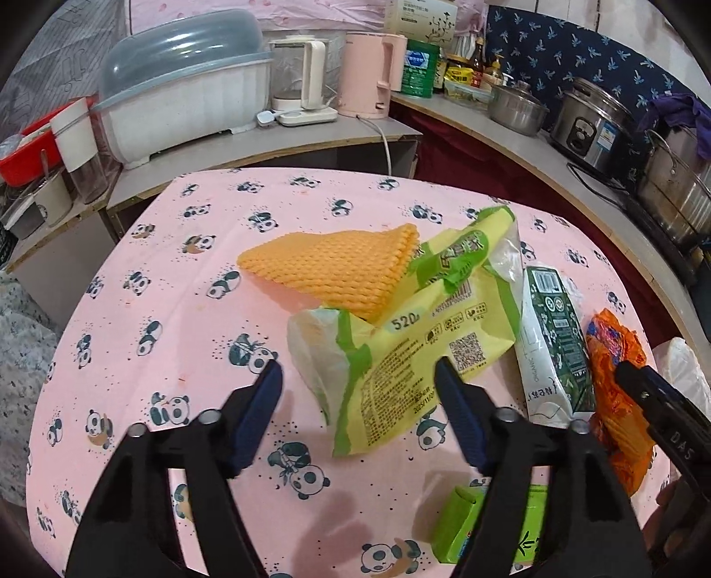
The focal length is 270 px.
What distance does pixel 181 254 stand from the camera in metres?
0.232

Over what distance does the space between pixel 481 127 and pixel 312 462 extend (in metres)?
0.699

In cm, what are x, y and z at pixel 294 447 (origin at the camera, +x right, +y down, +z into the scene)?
(-3.6, 9.3, 13.8)

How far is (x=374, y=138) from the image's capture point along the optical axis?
0.528 m

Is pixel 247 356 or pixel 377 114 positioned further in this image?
pixel 377 114

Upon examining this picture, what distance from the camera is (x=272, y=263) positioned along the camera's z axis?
184mm

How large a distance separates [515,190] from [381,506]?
601 millimetres

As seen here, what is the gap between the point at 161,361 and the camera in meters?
0.161

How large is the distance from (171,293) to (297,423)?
0.518 ft

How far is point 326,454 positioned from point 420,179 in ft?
2.600

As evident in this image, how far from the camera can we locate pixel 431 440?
0.480 ft

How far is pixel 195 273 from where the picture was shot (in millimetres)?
217

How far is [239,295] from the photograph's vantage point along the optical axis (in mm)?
206

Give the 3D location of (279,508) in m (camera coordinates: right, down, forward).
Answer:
(-0.043, 0.123, 0.112)

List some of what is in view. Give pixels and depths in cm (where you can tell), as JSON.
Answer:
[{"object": "small green box", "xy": [462, 525]}, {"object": "yellow-green food bag", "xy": [400, 338], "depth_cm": 9.1}]

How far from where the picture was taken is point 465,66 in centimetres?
70.2

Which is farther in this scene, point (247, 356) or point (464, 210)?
point (464, 210)

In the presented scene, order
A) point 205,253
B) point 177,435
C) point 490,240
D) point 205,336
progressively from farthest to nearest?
point 205,253, point 205,336, point 490,240, point 177,435
